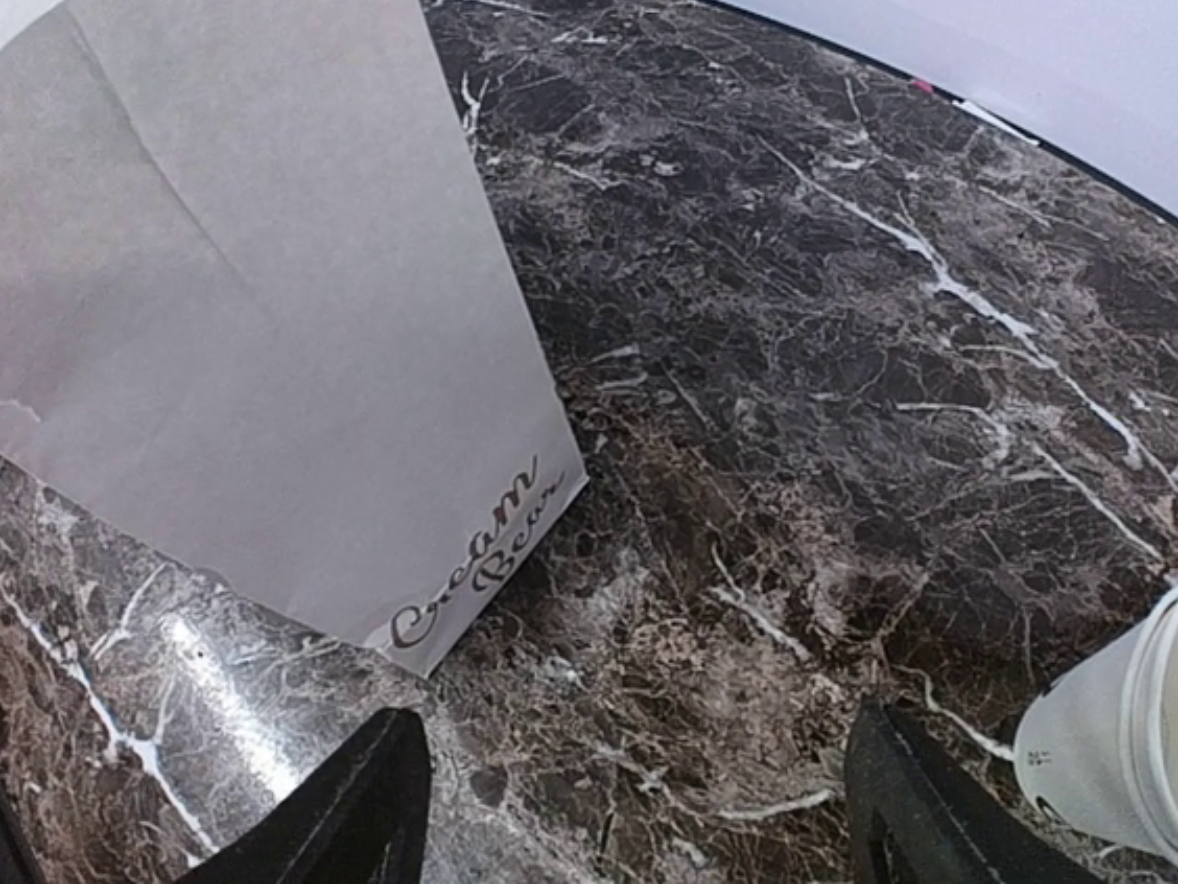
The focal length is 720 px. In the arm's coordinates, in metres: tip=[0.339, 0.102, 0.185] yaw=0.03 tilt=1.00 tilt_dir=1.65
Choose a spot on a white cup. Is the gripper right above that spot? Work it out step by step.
White cup: pixel (1176, 747)
Spot straight below the gripper: (677, 768)
Gap right in the picture: about 0.122 m
Gap up in the picture: about -0.016 m (measured in the arm's xy plane; from this camera angle, the point appears above the landing spot)
Picture right, in the arm's axes = (cos(yaw), sin(yaw)) = (cos(0.03), sin(0.03)) = (1.000, 0.030)
Picture up, in the arm's axes = (-sin(yaw), cos(yaw)) = (-0.030, 1.000)
Move = gap right * picture right + gap up * picture up = 0.122 * (1.000, 0.030) + (-0.016) * (-0.030, 1.000) = (0.122, -0.012) m
Goal = tip + move = (0.339, 0.102) + (0.122, -0.012) = (0.461, 0.090) m
Distance to move = sqrt(0.122^2 + (-0.012)^2) = 0.123 m
Lined up (within 0.02 m)? 0.123 >= 0.02, so no
